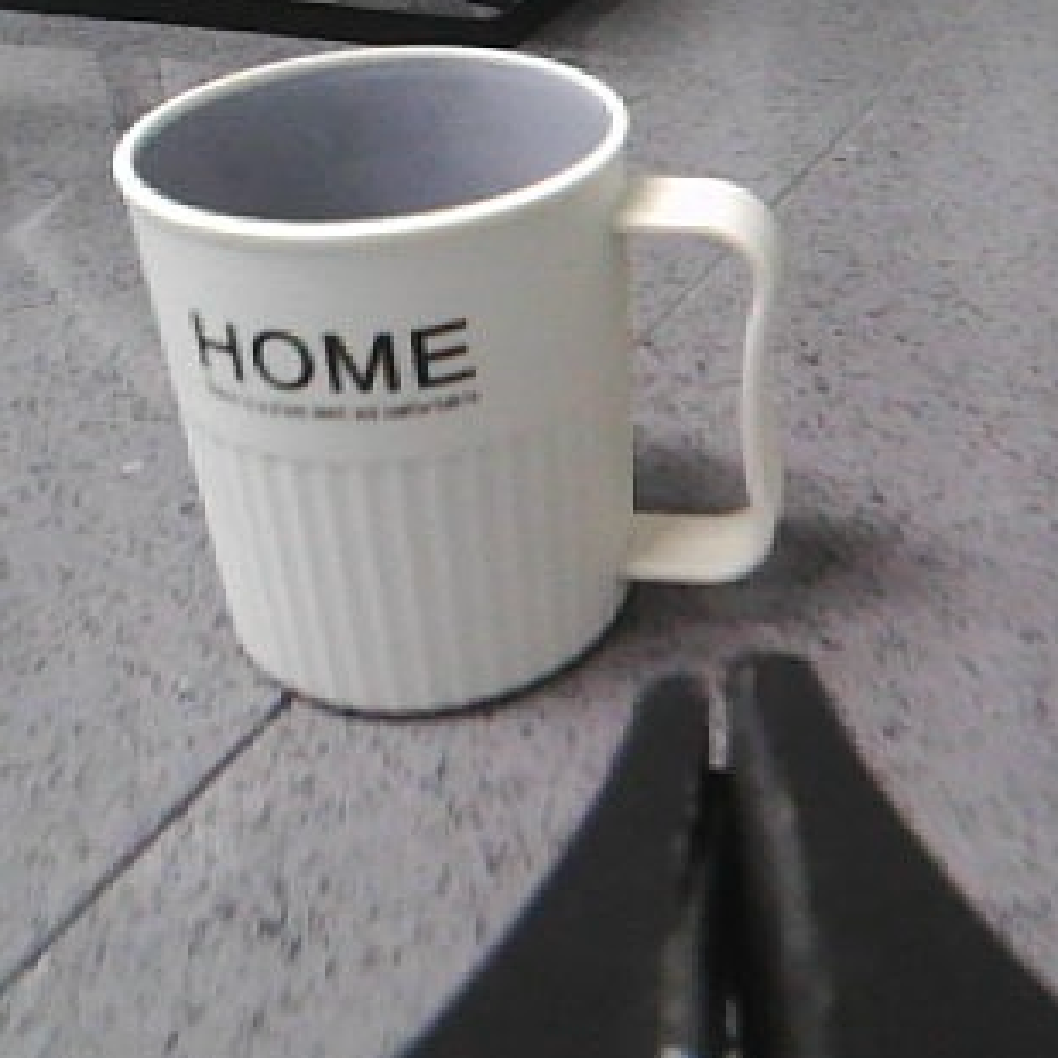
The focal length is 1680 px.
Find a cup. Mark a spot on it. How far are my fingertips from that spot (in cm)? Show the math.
Where the fingertips would meet: pixel (741, 792), depth ≈ 11.7 cm
Cup: pixel (385, 234), depth ≈ 24.0 cm
Ahead = object depth − fingertip depth = 24.0 − 11.7 = 12.3 cm
Right of the fingertips ≈ -4.8 cm
Down from the fingertips ≈ -4.6 cm
Straight-line distance = √(ahead² + right² + down²) = √(12.3² + (-4.8)² + (-4.6)²) = 14.0 cm
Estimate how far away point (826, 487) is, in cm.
35.4
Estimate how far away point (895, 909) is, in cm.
8.1
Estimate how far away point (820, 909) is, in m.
0.08
